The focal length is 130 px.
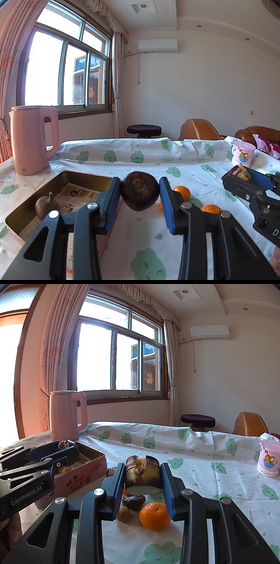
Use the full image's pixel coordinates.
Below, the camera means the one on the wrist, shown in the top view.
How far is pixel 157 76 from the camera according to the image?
2.38 m

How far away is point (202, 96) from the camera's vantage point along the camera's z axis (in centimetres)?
227.8

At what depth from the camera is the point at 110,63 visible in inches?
83.92

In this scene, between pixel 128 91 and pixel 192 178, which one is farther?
pixel 128 91

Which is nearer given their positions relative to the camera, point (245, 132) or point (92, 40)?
point (92, 40)

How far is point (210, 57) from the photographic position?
2033mm

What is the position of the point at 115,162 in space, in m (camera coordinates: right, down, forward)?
(-0.082, 0.072, 0.421)

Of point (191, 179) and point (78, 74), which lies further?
point (78, 74)

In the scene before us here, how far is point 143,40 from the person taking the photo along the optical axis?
2.13 m

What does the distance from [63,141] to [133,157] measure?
3.948 ft

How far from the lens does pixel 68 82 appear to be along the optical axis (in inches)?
54.10

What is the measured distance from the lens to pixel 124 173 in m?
0.36

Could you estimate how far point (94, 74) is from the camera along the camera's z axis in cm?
194.3

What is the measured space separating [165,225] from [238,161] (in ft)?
1.28

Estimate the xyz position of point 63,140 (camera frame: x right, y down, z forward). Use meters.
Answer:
(-0.856, -0.009, 1.307)

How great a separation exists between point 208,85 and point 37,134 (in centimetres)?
272.2

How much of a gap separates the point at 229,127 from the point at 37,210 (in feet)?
9.69
